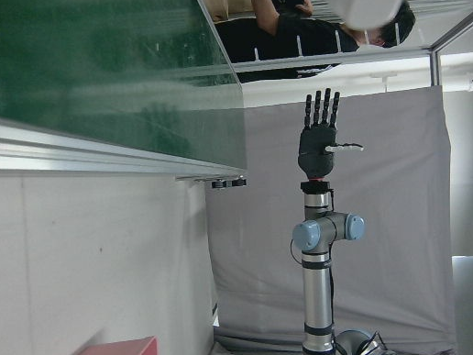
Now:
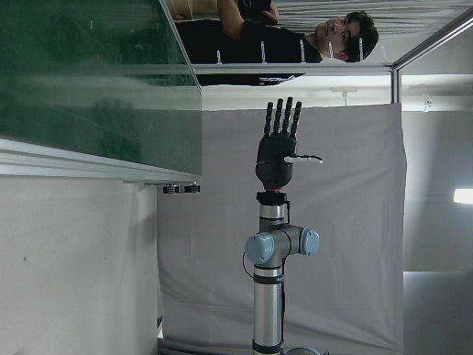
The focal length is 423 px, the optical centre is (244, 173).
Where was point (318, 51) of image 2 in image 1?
[354, 39]
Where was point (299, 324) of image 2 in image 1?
[349, 309]
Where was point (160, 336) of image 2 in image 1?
[216, 324]
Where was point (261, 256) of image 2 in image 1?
[308, 242]
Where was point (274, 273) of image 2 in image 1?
[321, 258]
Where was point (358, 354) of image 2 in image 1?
[410, 337]
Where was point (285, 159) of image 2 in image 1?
[326, 148]
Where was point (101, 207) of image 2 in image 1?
[158, 203]
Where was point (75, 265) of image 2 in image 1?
[140, 256]
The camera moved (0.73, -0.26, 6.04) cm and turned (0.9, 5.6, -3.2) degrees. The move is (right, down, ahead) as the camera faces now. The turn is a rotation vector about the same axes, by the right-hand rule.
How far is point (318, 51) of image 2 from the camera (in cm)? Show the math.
In image 1: (354, 39)
Lens distortion: small
Without the rotation = (354, 39) rotated by (-0.9, -5.6, 3.2) degrees = (317, 54)
Parallax in y = 54 - 51 = 3 px, too small to triangulate
Estimated depth ≈ 188.7 cm
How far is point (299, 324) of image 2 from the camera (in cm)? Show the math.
In image 1: (349, 309)
Lens distortion: small
Without the rotation = (349, 309) rotated by (-0.9, -5.6, 3.2) degrees = (299, 318)
Parallax in y = 318 - 324 = -6 px, too small to triangulate
Estimated depth ≈ 158.4 cm
